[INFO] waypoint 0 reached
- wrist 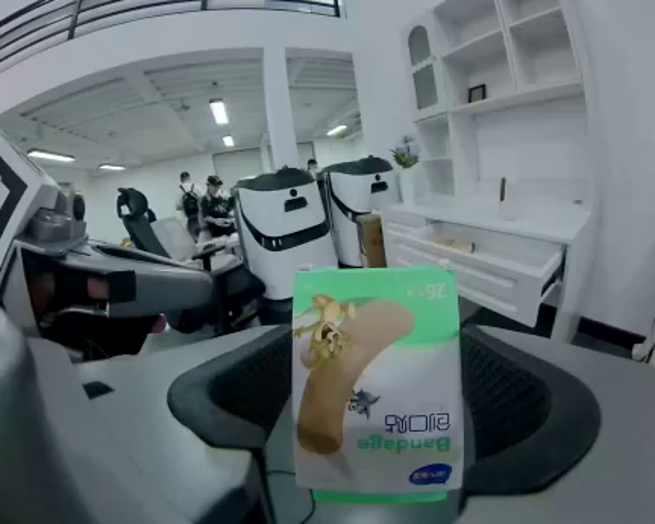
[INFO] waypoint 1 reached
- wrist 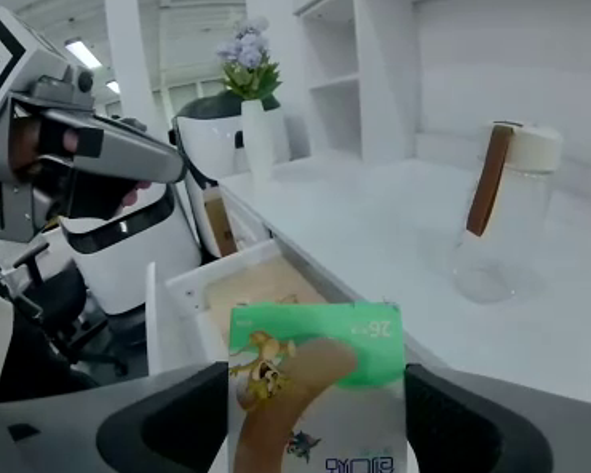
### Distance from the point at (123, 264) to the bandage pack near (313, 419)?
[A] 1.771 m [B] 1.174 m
[B] 1.174 m

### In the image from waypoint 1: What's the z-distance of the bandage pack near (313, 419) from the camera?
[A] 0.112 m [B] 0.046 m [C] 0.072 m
[C] 0.072 m

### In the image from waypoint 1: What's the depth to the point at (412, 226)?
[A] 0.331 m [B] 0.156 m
[A] 0.331 m

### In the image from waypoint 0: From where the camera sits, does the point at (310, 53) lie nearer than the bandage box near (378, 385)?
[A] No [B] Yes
[A] No

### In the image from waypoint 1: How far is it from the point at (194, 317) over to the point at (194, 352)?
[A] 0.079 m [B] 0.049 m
[A] 0.079 m

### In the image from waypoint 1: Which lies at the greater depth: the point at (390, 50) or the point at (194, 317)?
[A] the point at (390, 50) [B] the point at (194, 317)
[A] the point at (390, 50)

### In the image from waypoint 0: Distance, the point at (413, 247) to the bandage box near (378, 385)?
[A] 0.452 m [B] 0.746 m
[B] 0.746 m

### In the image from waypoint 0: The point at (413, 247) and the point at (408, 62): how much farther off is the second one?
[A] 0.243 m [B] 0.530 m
[A] 0.243 m

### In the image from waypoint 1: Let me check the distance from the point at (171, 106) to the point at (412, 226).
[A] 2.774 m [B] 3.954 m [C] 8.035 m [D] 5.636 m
[D] 5.636 m

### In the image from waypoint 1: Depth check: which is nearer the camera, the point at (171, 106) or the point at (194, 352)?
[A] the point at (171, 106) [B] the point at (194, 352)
[B] the point at (194, 352)

